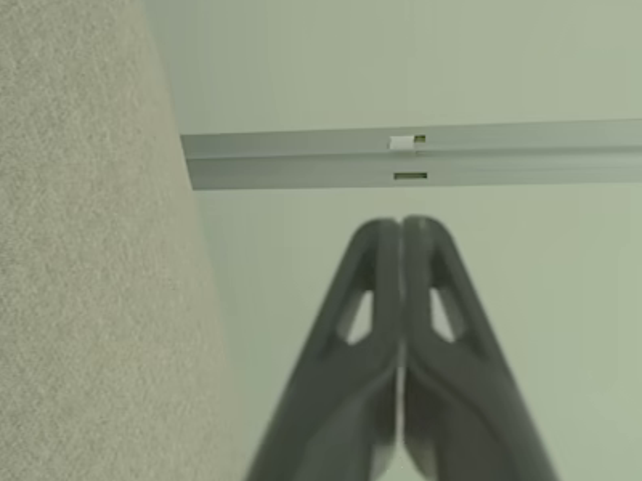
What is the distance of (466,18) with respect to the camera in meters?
0.702

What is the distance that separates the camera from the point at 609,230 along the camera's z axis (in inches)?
32.91

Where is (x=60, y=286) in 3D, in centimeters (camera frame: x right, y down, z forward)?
(-9.7, 1.7, 30.2)

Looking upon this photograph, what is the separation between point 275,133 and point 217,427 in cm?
36.9

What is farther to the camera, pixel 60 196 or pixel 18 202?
pixel 60 196

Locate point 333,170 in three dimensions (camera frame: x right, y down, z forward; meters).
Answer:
(0.016, -0.075, 0.818)

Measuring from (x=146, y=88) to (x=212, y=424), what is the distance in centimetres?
21.2

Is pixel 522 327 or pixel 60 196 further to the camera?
pixel 522 327

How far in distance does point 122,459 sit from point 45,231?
117 mm

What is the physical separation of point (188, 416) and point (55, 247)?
0.180 m

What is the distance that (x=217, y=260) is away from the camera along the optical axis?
0.899 meters

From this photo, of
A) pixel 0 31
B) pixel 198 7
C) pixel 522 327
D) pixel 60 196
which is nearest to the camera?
pixel 0 31

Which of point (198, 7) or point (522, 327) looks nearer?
point (198, 7)

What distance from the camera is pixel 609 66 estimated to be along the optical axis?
0.720 metres

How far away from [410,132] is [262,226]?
7.95 inches

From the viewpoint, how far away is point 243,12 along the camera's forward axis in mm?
714

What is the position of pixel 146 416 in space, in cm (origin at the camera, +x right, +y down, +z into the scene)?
(-8.1, 8.3, 38.4)

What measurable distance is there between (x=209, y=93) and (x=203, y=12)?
8.4 centimetres

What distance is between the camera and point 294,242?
0.881 m

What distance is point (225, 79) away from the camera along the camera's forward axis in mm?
758

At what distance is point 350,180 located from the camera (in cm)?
82.3

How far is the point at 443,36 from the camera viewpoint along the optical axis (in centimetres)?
71.5

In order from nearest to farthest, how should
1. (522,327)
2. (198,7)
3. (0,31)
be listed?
(0,31), (198,7), (522,327)
